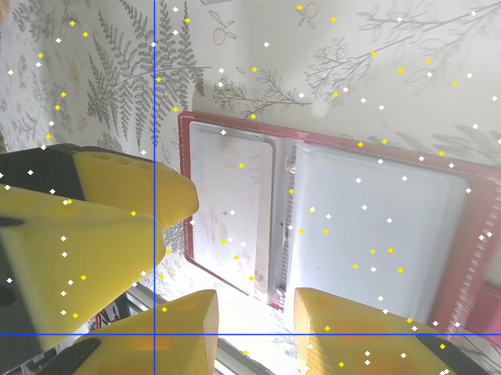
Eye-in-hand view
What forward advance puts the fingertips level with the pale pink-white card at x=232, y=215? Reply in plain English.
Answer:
3.1 inches from the fingertips.
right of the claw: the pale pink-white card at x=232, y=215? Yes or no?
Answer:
no
